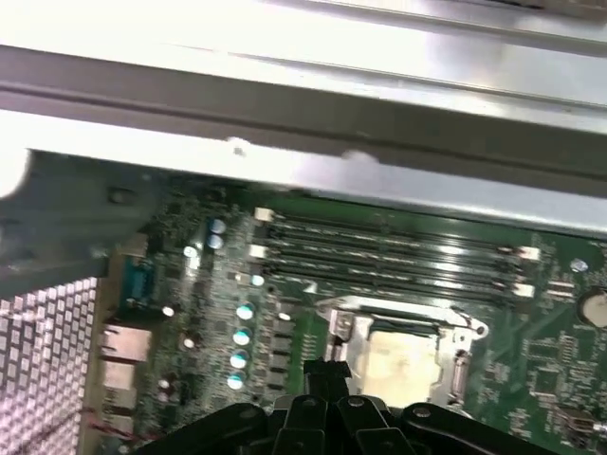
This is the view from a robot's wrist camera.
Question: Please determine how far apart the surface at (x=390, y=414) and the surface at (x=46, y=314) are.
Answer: 6 inches

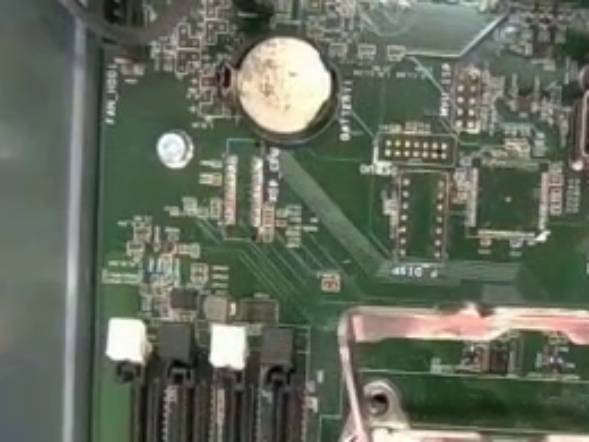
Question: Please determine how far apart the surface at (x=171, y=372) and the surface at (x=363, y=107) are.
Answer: 3 inches

